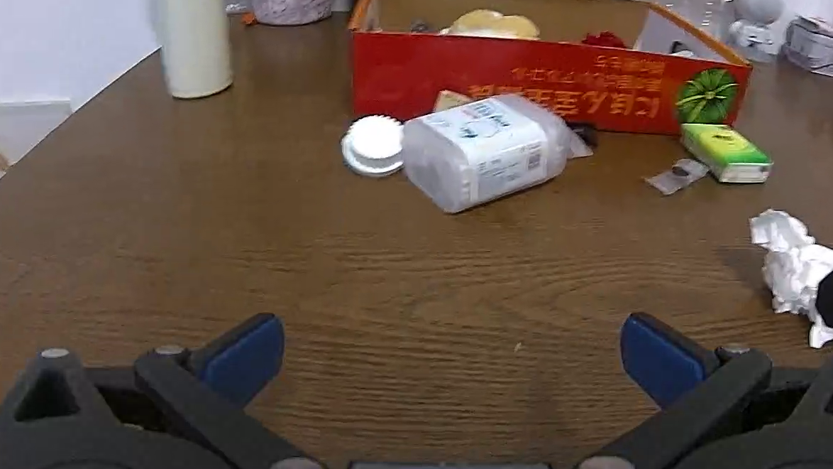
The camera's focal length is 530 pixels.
**Question:** To pick up the white round cap @ (371,144), how wide is it across?
**Answer:** 0.038 meters

**Question:** Is the white round cap @ (371,144) or is the red cardboard box the farther one from the camera?
**Answer:** the red cardboard box

